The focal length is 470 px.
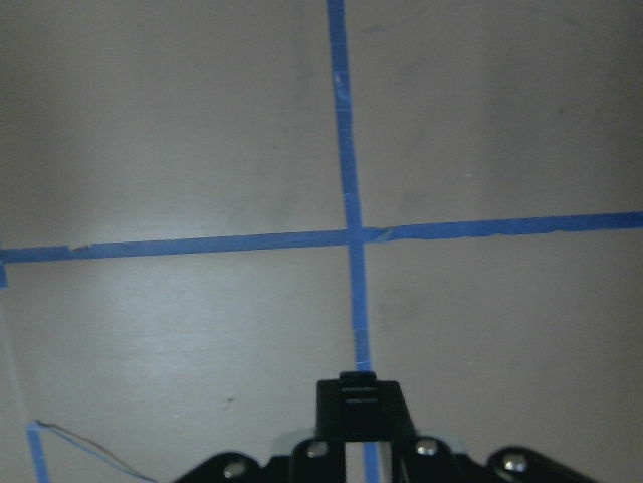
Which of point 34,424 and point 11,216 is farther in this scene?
point 34,424

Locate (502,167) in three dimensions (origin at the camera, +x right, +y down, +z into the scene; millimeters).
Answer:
(108, -44, 281)

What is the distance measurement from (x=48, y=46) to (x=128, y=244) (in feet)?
0.43

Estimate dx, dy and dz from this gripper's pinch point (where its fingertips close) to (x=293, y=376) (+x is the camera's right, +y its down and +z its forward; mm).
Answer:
(-32, 35, 159)

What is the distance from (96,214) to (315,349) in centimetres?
17.0

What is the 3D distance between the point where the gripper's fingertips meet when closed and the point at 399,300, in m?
0.15

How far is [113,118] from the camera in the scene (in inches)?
11.58

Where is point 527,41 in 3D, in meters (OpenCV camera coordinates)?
(0.116, -0.114, 0.266)

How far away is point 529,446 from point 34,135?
0.39 meters

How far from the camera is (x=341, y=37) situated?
10.77 inches

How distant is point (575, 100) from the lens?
270 millimetres

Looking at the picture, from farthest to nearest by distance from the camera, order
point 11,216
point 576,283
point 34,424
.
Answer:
point 34,424
point 11,216
point 576,283

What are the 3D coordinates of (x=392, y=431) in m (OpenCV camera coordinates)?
(0.018, 0.050, 0.124)

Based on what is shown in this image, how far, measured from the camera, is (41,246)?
0.32m

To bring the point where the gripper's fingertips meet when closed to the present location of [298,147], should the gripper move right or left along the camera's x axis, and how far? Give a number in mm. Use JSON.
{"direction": "left", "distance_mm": 27}

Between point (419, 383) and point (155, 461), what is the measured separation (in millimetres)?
201

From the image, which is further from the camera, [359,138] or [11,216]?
[11,216]

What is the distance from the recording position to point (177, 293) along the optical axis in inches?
12.37

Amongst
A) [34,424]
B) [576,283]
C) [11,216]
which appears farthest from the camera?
[34,424]

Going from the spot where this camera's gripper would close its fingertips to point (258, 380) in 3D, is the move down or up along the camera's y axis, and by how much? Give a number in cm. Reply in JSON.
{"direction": "down", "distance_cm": 3.8}

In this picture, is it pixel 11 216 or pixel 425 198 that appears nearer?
pixel 425 198

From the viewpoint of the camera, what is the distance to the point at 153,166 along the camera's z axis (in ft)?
0.98

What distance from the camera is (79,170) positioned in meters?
0.30

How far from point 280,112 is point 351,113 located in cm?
4.3

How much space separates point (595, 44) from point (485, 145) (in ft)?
0.26

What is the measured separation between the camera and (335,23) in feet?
0.89

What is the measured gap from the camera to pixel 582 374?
302mm
